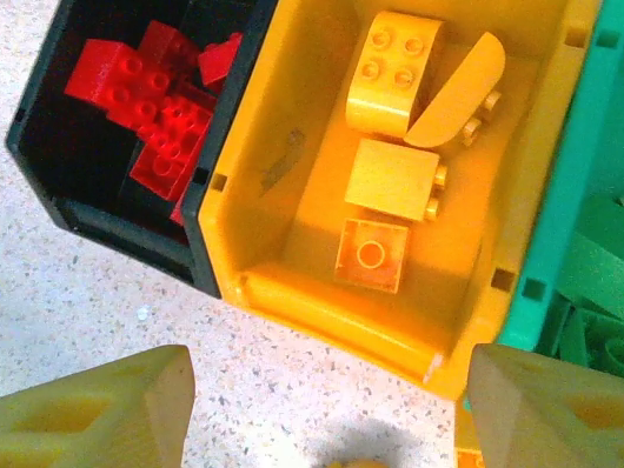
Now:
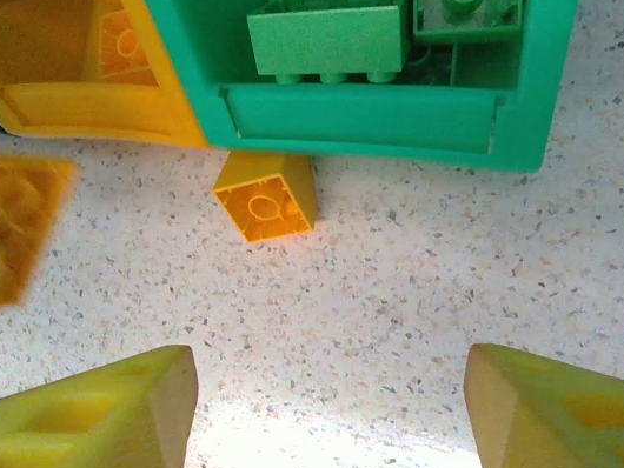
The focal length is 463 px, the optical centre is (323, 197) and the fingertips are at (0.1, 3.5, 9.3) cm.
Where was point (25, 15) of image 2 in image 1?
[269, 201]
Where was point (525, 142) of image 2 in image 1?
out of view
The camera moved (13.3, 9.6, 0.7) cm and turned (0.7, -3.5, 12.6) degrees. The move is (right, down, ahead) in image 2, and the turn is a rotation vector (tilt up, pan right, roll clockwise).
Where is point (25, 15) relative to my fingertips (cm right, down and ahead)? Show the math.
In image 1: (269, 201)
Lens distortion: small
Without the rotation = (269, 201) rotated by (-0.7, 3.5, -12.6) degrees = (300, 215)
Parallax in x = 300 - 25 = 275 px
Pixels from centre = 300 - 323 = -23 px
Depth = (focal length * move right - pixels from centre * move ahead) / parallax = (463 * 13.3 - (-23) * 0.7) / 275 = (6157.9 - (-16.1)) / 275 = 6174 / 275 = 22.5 cm
Right of the camera ≈ -14.7 cm
Down from the camera ≈ -9.0 cm
From the fingertips = (right, down, depth) - fingertips = (-14.7, -9.0, 22.5) - (0.1, 3.5, 9.3) = (-14.8, -12.5, 13.2) cm
Between the fingers? no
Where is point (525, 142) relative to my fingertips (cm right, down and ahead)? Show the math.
In image 1: out of view, so can't triangulate
Estimated depth ≈ 13.6 cm
Right of the camera = (x - centre x) * depth / focal length = (525 - 323) * 13.6 / 463 = 5.9 cm
Down from the camera = (y - centre y) * depth / focal length = (142 - 197) * 13.6 / 463 = -1.6 cm
From the fingertips = (right, down, depth) - fingertips = (5.9, -1.6, 13.6) - (0.1, 3.5, 9.3) = (5.8, -5.1, 4.3) cm
Between the fingers? no
